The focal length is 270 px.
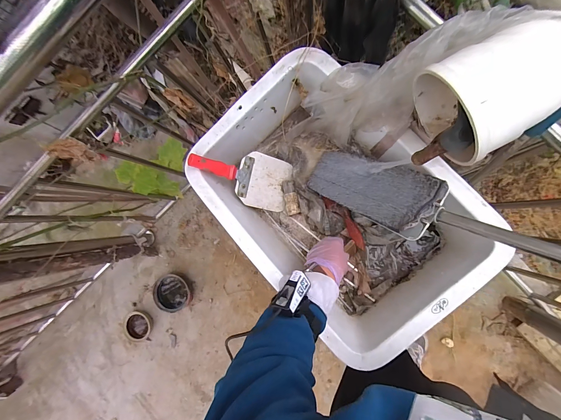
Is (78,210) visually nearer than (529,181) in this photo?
Yes

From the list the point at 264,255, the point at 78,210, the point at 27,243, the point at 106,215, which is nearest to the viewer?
the point at 264,255

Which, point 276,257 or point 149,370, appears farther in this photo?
point 149,370

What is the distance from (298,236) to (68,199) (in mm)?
687

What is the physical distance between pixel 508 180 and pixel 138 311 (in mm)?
2647

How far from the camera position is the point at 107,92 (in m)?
0.570

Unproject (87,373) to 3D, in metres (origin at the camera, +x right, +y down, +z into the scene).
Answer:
(-0.938, 0.795, 1.299)

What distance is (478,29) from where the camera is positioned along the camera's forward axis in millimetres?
332

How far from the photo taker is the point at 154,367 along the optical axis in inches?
50.00

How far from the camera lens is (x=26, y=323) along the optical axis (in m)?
1.158

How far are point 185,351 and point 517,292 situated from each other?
1436 millimetres

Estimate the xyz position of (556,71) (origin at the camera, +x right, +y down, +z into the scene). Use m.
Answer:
(0.270, -0.135, 0.262)

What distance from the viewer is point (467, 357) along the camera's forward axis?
107.1 cm

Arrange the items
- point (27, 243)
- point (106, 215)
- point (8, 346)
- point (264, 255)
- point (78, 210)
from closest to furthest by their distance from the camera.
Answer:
point (264, 255)
point (27, 243)
point (78, 210)
point (106, 215)
point (8, 346)

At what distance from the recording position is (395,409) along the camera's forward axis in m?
0.218

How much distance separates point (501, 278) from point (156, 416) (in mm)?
1633

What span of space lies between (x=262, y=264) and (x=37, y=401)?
1.570m

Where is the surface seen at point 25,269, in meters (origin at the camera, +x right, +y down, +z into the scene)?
(-0.699, 0.163, 0.735)

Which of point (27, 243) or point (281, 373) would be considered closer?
point (281, 373)

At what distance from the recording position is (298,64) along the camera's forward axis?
0.569m

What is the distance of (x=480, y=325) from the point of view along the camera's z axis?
41.80 inches

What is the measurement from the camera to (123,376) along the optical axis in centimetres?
129.6

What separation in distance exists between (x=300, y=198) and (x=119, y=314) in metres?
1.183
